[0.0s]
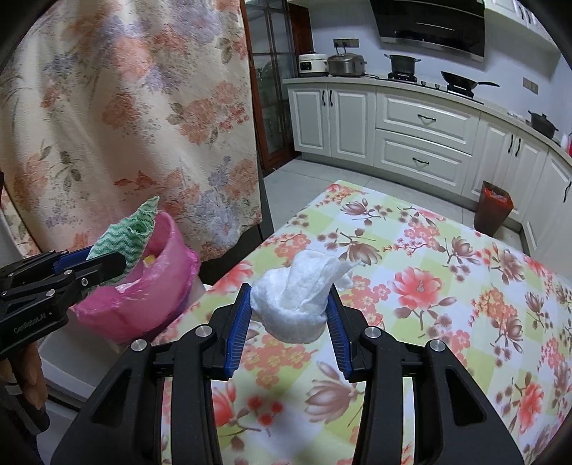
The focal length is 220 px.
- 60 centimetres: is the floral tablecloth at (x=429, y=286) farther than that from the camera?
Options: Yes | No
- No
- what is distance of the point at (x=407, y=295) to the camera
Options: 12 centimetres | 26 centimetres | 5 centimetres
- 26 centimetres
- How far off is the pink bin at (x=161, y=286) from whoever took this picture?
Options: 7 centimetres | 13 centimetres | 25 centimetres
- 25 centimetres
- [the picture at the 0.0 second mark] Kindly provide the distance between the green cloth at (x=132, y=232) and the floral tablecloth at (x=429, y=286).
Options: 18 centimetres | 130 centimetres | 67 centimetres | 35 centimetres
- 35 centimetres
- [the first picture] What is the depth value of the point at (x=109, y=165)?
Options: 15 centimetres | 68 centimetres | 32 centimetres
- 32 centimetres
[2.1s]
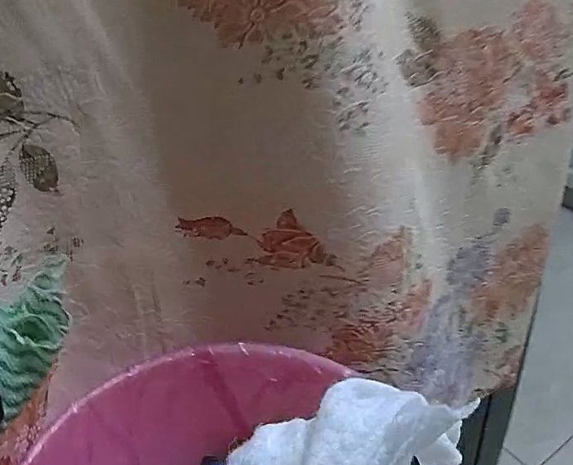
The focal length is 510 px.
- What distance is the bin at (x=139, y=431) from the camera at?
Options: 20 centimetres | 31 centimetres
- 31 centimetres
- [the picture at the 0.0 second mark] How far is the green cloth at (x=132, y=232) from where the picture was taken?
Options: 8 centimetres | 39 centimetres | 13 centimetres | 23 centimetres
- 13 centimetres
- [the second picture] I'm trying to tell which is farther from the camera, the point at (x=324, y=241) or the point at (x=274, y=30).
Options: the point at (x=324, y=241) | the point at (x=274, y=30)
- the point at (x=324, y=241)
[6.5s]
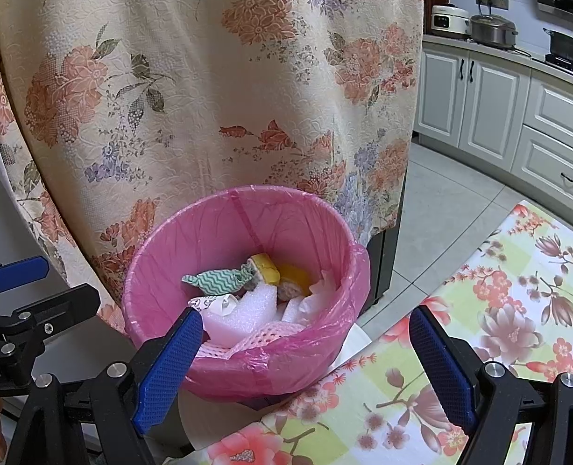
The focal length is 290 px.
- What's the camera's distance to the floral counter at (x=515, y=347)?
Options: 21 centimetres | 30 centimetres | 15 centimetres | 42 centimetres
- 21 centimetres
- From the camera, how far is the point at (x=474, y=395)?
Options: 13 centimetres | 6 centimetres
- 6 centimetres
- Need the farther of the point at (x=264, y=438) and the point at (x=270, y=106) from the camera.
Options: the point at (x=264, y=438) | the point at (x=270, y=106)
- the point at (x=270, y=106)
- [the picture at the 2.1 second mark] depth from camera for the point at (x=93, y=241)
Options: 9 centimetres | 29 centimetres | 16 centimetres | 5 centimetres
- 29 centimetres
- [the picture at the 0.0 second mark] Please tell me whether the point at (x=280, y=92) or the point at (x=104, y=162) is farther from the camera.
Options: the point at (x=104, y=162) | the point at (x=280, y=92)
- the point at (x=280, y=92)
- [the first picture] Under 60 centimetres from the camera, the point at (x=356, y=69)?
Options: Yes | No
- No
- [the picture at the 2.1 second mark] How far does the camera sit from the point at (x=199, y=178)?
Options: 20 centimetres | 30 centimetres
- 30 centimetres
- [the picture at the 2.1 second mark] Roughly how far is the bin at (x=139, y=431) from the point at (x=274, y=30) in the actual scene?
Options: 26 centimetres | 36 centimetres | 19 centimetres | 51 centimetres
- 26 centimetres
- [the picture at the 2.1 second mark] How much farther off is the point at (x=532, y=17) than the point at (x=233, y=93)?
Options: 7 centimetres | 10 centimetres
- 10 centimetres
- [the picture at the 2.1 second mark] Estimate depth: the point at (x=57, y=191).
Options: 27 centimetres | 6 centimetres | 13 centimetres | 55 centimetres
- 27 centimetres
